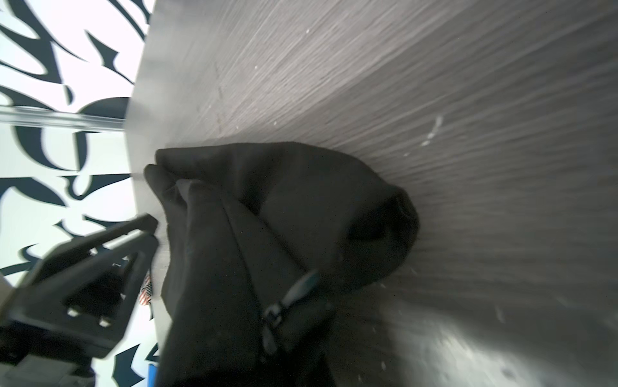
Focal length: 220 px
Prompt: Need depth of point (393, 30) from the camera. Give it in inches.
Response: 3.7 in

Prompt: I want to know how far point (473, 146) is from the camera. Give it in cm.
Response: 7.9 cm

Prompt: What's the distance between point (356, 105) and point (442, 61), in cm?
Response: 3.8 cm

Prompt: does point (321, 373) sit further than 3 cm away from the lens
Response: Yes

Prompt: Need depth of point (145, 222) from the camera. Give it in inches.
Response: 8.1 in

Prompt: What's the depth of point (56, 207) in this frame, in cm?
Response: 58.9 cm

